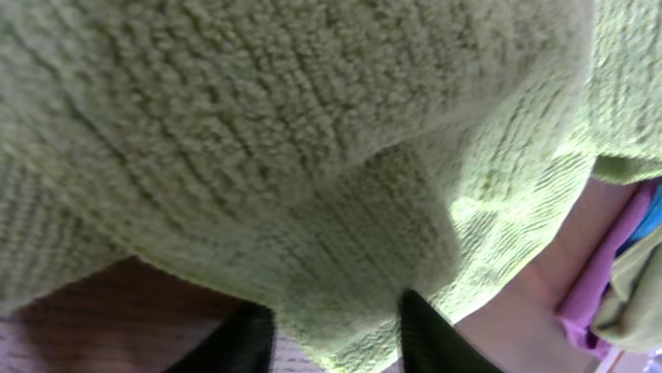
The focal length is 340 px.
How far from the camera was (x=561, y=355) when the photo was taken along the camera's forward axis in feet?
1.456

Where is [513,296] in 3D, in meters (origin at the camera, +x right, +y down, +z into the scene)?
(0.124, 0.075, 0.230)

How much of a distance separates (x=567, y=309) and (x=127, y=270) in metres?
0.369

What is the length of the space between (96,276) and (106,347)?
1.9 centimetres

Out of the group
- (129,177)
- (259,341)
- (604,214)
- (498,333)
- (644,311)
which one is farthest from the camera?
(644,311)

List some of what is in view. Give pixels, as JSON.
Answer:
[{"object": "cloth", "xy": [309, 155]}]

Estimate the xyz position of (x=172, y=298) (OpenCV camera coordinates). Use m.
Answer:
(-0.038, 0.027, 0.080)

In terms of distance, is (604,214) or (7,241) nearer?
(7,241)

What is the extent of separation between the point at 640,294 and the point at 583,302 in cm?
9.6

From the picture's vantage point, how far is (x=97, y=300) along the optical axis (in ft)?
0.230

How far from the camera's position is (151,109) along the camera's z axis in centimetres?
5.0

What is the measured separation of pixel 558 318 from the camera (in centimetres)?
34.1

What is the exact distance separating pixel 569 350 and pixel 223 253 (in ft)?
1.856

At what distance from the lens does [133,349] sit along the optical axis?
0.079m

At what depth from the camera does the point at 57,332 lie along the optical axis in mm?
68

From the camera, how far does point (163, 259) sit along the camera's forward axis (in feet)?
0.212

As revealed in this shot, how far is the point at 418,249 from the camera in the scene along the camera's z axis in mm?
88

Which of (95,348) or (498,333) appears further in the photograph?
(498,333)
